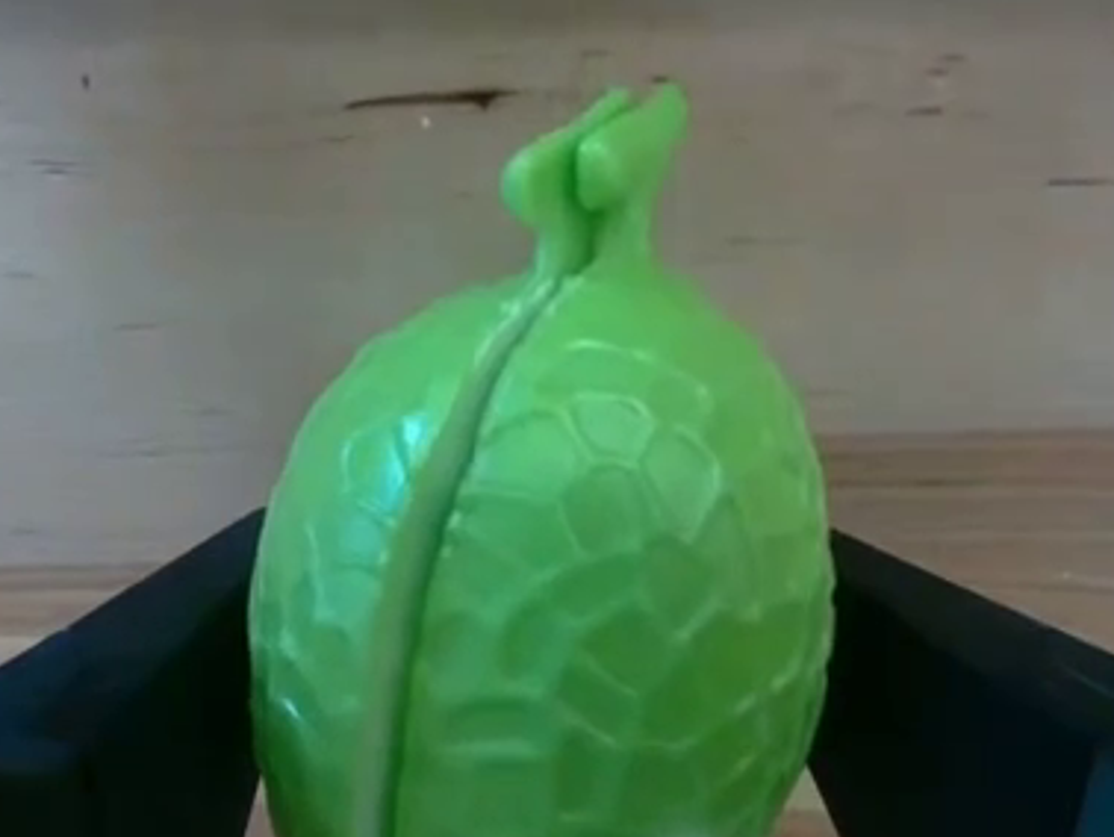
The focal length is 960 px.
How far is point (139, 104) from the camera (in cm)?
10.2
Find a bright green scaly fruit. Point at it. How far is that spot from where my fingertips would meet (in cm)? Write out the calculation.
Where the fingertips would meet: pixel (528, 547), depth ≈ 10.9 cm
Bright green scaly fruit: pixel (540, 632), depth ≈ 6.8 cm
Forward = object depth - fingertip depth = 6.8 - 10.9 = -4.1 cm
Right of the fingertips ≈ -0.3 cm
Down from the fingertips ≈ -0.1 cm
Straight-line distance = √(forward² + right² + down²) = √((-4.1)² + (-0.3)² + (-0.1)²) = 4.1 cm
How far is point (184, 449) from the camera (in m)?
0.118
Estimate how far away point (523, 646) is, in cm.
6.8
